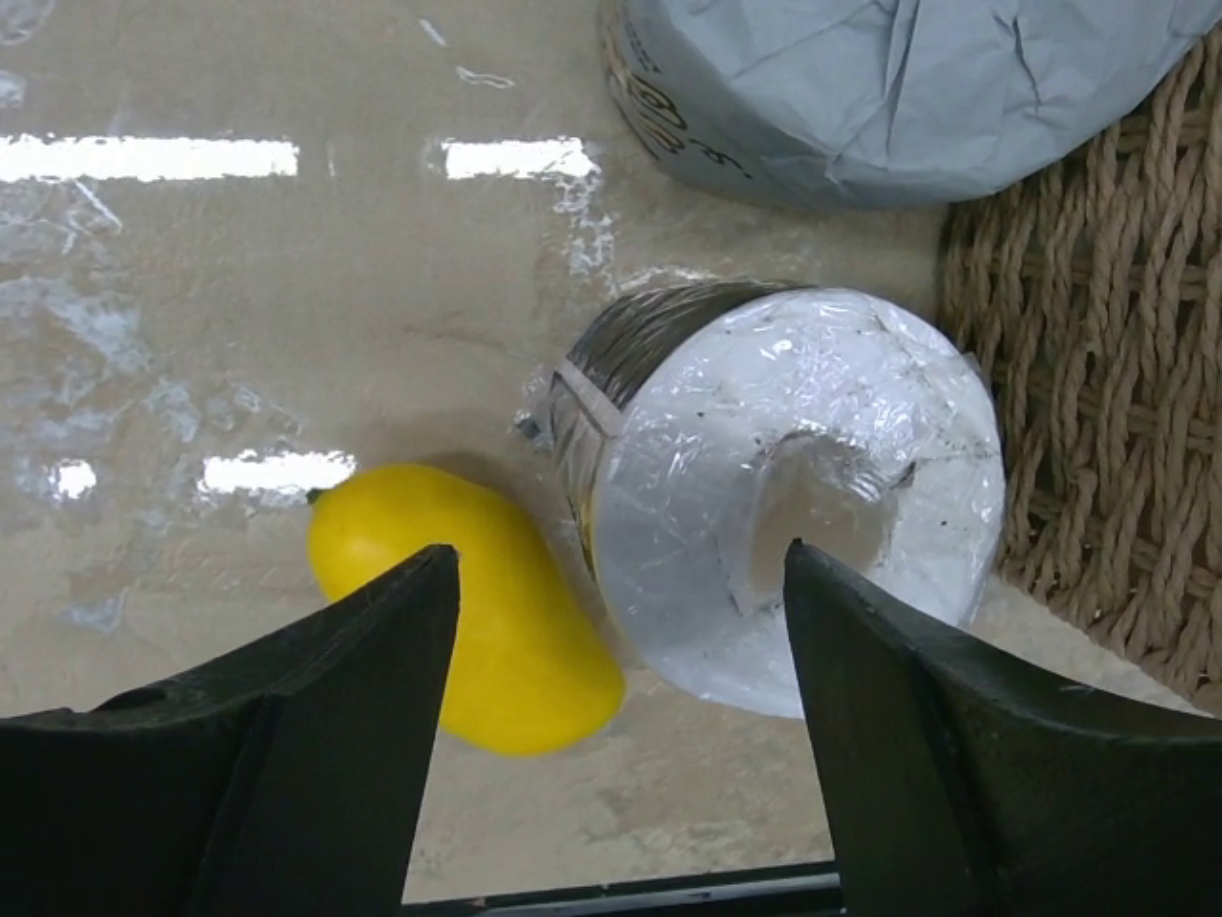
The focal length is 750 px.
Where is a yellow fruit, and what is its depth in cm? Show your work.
Position in the image: (537, 682)
Edge pixels: (356, 475), (586, 736)
Span in the image = sqrt((586 - 356)^2 + (736 - 475)^2) = 348 px
Real span: about 11.3 cm
Depth = focal length * real span / span in the image = 750 * 11.3 / 348 = 24.4 cm
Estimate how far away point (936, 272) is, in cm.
25.9
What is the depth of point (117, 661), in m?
0.266
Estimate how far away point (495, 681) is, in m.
0.225
